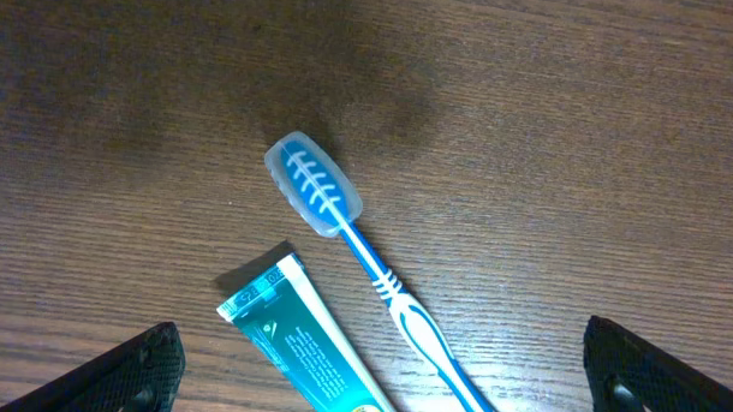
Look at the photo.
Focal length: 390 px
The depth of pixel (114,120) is 14 centimetres.
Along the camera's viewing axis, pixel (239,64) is 14 centimetres out.
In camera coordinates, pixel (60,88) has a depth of 14 centimetres.
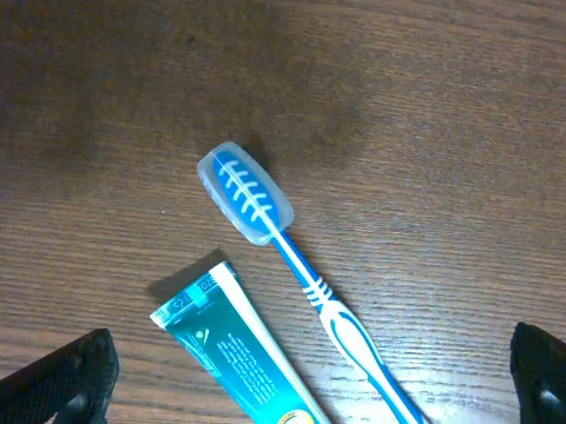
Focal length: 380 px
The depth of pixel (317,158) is 15 centimetres.
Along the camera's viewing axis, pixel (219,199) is 13 centimetres out.
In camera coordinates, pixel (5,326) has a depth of 15 centimetres.
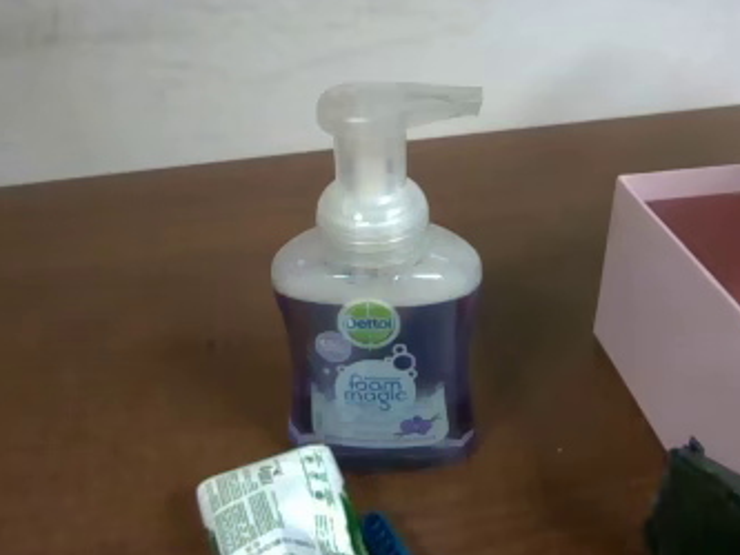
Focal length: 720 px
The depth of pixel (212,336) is 41 centimetres.
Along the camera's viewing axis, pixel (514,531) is 29 centimetres out.
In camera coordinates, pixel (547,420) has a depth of 34 centimetres.
